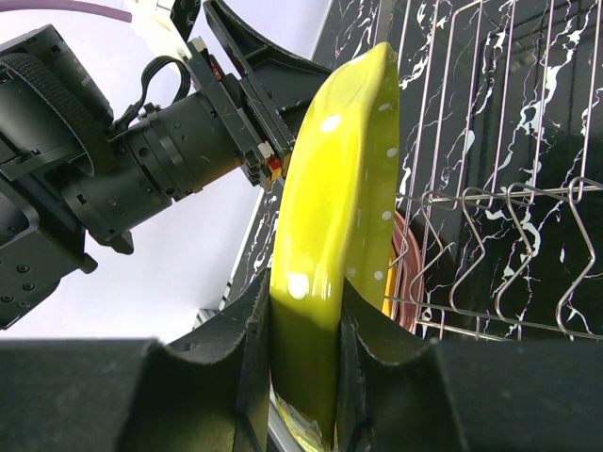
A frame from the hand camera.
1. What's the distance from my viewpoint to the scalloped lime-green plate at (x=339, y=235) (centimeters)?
10.4 cm.
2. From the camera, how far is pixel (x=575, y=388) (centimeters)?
3.1 cm.
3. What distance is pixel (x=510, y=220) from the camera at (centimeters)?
29.9 cm.
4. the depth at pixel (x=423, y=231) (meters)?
0.363 m.
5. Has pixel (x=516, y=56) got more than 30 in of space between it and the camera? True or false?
False.
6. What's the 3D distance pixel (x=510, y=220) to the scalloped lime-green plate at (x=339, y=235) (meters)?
0.251 m.
